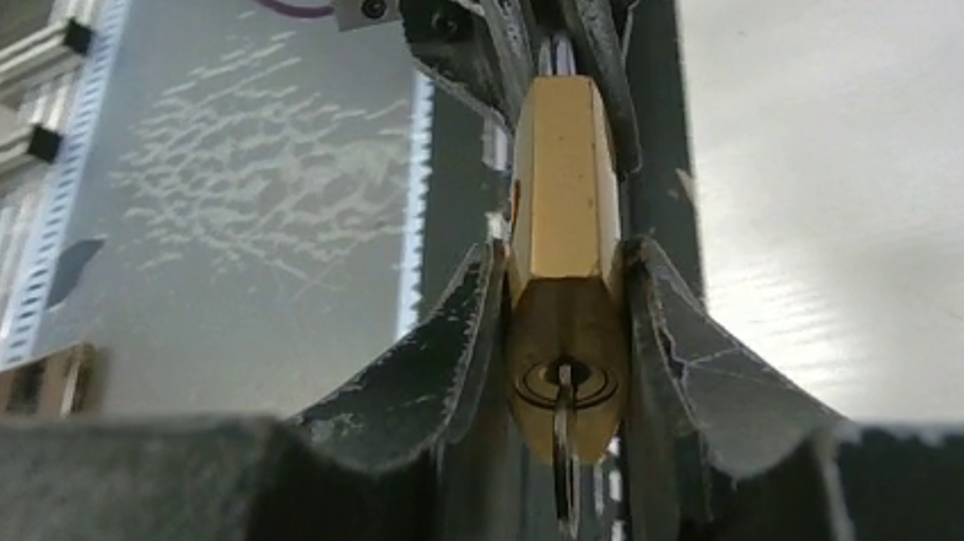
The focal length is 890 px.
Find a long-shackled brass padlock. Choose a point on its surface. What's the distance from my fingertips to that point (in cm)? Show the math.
Where the fingertips would meet: pixel (573, 255), depth ≈ 14.9 cm
Long-shackled brass padlock: pixel (567, 351), depth ≈ 11.2 cm
Ahead = object depth − fingertip depth = 11.2 − 14.9 = -3.7 cm
Right of the fingertips ≈ 0.0 cm
Down from the fingertips ≈ 0.8 cm
Total distance = √(ahead² + right² + down²) = √((-3.7)² + 0.0² + 0.8²) = 3.8 cm
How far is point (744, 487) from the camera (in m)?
0.045
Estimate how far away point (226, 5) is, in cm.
69.3
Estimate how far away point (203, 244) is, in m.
0.579
